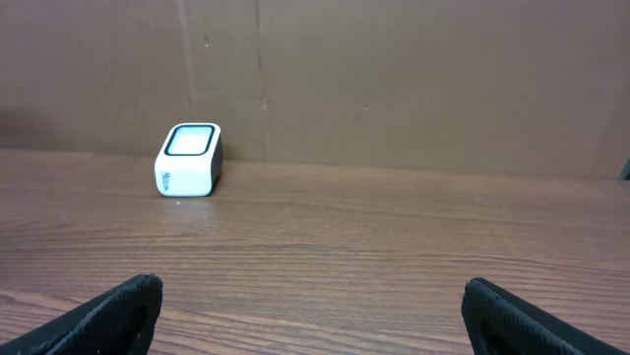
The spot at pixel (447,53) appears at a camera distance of 517 mm.
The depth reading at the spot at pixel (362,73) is 551 mm.
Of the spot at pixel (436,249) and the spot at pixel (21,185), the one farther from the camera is the spot at pixel (21,185).
